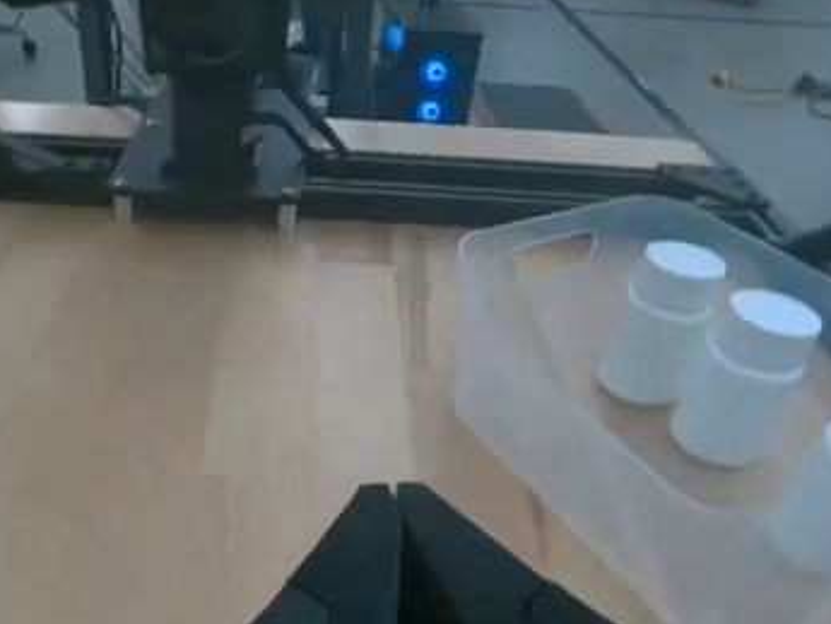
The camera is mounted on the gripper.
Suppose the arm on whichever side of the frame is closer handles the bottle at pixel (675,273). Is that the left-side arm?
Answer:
no
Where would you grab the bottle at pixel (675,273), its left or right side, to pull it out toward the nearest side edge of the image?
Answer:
right
